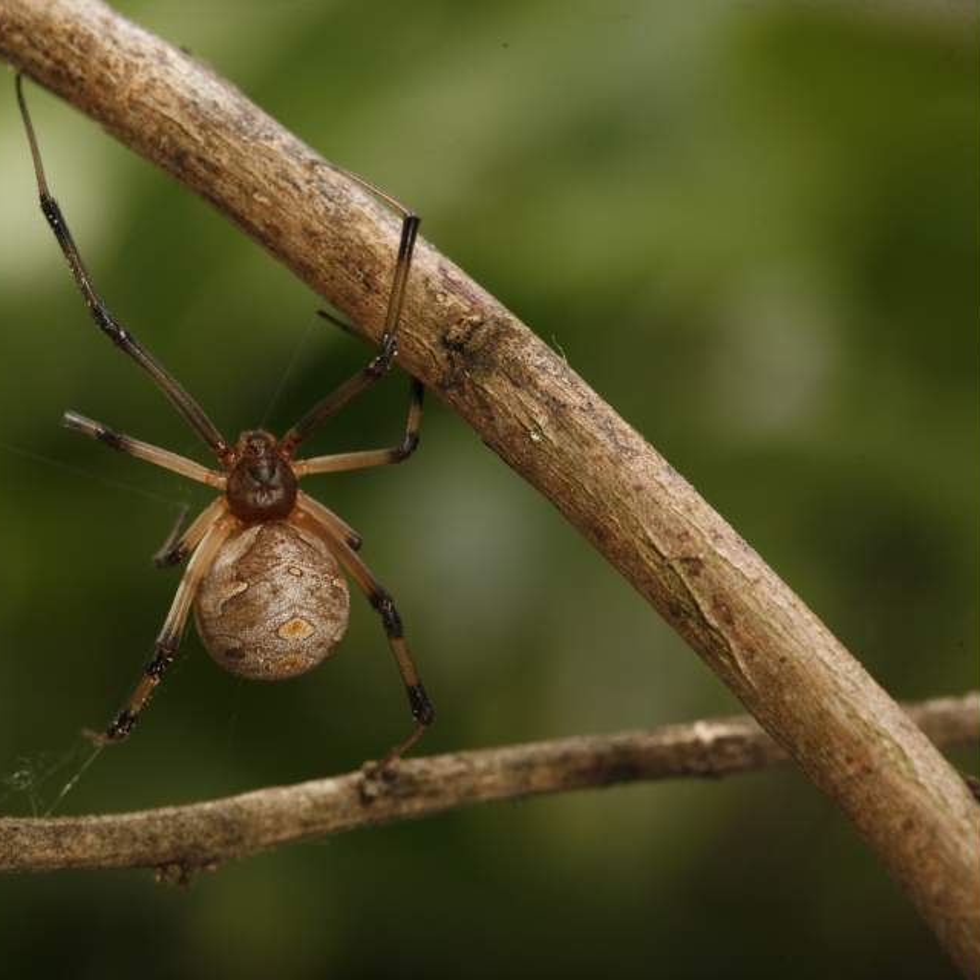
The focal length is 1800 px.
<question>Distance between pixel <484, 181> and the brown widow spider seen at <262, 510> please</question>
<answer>approx. 2.3 centimeters</answer>
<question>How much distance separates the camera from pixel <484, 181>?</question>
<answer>approx. 10.1 centimeters</answer>
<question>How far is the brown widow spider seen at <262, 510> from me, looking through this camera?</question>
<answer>approx. 9.5 centimeters</answer>
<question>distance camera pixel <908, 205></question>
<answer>approx. 10.1 centimeters</answer>
